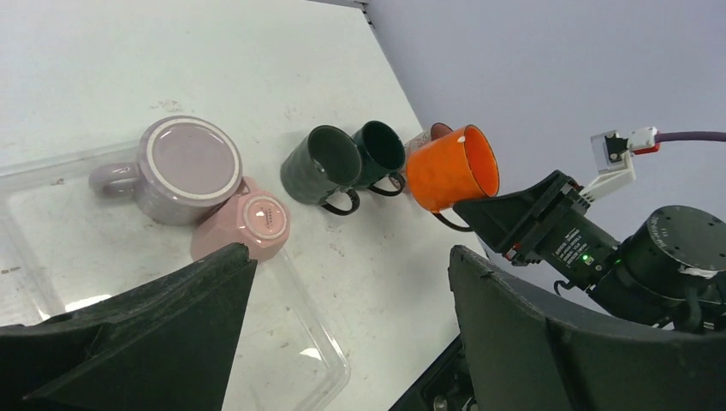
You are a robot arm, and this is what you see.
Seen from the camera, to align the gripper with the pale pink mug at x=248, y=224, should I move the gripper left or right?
left
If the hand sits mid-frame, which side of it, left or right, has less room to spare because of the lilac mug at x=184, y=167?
left
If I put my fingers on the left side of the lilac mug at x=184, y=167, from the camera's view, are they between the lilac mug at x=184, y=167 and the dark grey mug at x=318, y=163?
no
